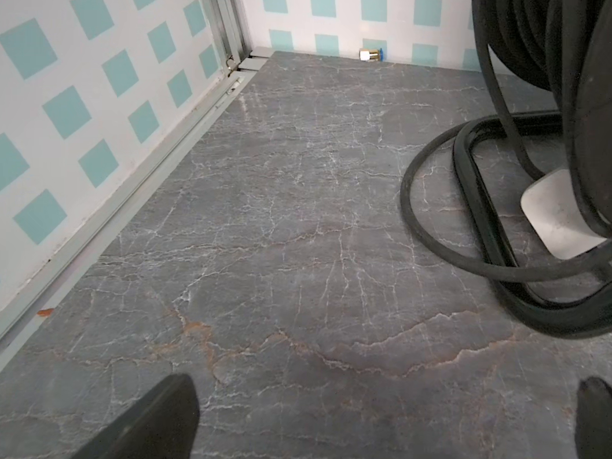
Question: Depth reading at the spot at pixel (431, 201) (centimeters)?
Answer: approx. 26.4 centimeters

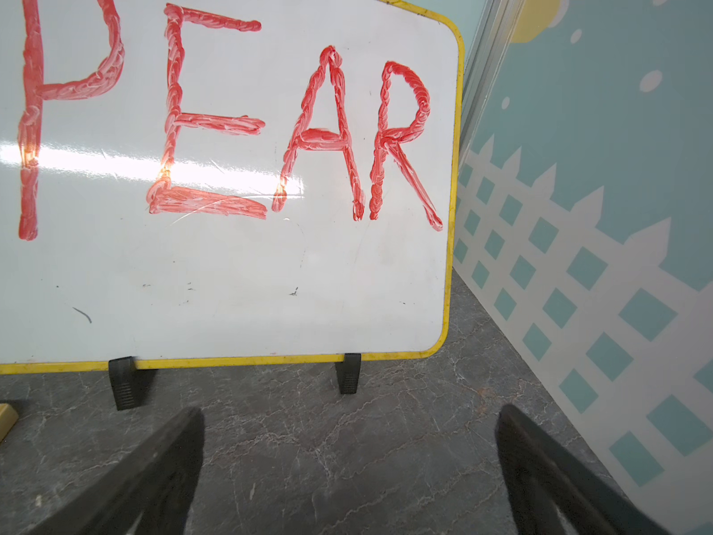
Question: Depth reading at the spot at pixel (151, 224) (centimeters)?
Answer: approx. 19.8 centimeters

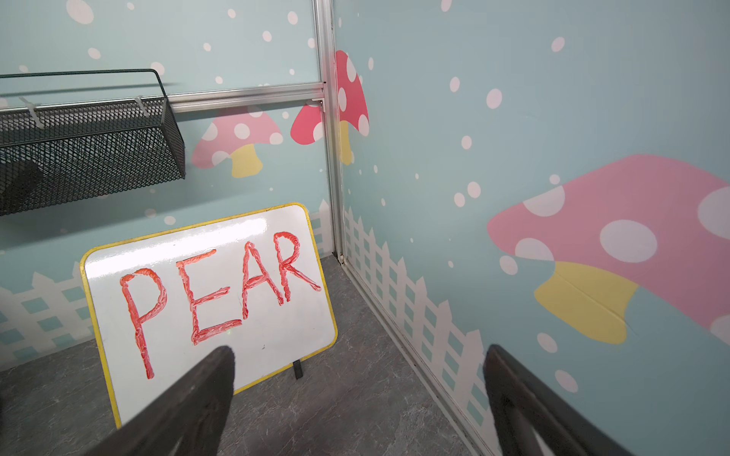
Question: Depth reading at the spot at pixel (518, 331) (centimeters)?
Answer: approx. 31.2 centimeters

